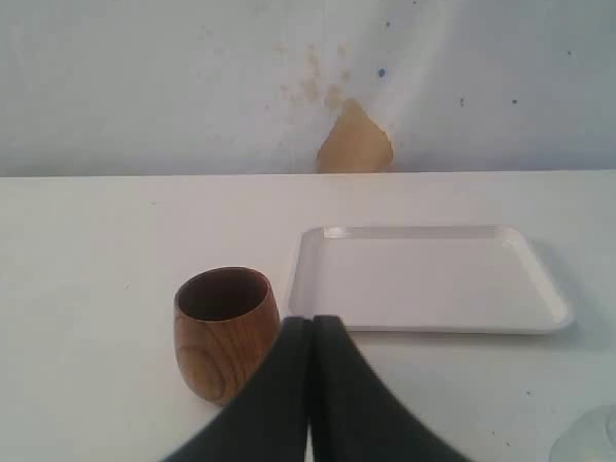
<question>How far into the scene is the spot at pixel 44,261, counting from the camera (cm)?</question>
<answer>It's 55.3 centimetres away.</answer>
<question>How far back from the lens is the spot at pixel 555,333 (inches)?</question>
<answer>16.3 inches.</answer>
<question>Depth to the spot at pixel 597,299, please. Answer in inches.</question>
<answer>17.8 inches or so.</answer>
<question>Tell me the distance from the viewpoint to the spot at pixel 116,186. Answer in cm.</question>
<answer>About 73.2 centimetres.</answer>
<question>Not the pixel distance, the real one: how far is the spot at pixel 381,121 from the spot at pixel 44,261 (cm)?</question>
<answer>~47.2 centimetres</answer>
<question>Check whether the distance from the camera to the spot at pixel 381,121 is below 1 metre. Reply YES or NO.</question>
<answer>YES</answer>
